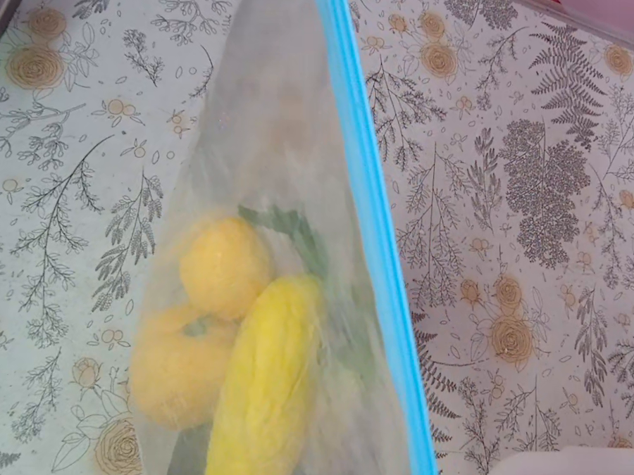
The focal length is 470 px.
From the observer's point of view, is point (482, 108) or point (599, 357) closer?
point (599, 357)

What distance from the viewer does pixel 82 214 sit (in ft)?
1.33

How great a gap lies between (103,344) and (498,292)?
32.3 centimetres

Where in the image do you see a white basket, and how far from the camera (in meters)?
(618, 473), 0.276 meters

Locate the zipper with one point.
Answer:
(363, 166)

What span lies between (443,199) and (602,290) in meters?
0.18

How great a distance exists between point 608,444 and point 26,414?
0.46 meters

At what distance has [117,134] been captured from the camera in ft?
1.41

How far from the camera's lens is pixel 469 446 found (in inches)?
14.70

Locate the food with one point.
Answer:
(260, 393)

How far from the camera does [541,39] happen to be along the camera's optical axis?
0.52m

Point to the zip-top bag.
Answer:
(253, 145)

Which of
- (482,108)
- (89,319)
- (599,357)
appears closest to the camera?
(89,319)

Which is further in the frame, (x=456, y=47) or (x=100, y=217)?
(x=456, y=47)

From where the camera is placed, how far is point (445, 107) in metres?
0.48

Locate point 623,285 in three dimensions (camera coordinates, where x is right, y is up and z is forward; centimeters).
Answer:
(31.5, -4.6, 43.5)

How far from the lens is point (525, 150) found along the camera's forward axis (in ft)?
1.55

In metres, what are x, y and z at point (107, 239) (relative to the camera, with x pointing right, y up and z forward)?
(-0.153, -0.003, 0.402)

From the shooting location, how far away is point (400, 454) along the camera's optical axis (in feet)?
0.28

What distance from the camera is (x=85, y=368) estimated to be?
37.2 cm

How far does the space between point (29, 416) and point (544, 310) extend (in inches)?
16.24
